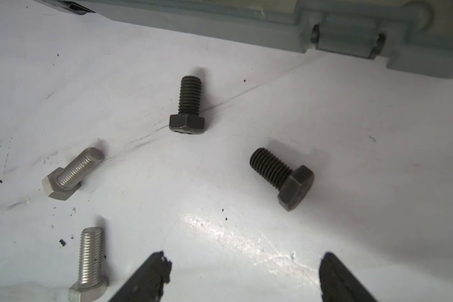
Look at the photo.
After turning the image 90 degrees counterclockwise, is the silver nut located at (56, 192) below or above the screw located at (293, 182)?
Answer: below
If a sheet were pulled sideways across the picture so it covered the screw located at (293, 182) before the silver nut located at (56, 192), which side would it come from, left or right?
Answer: right
